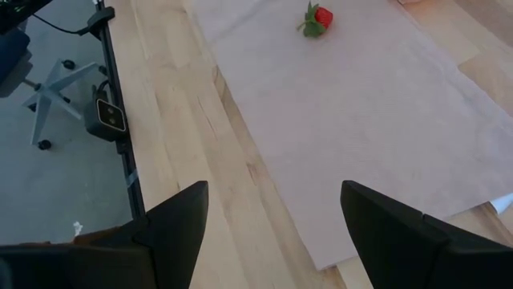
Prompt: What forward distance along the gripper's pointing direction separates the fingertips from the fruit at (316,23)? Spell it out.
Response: Twenty-five centimetres.

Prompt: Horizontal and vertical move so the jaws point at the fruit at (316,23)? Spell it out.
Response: Right six centimetres / up eight centimetres.

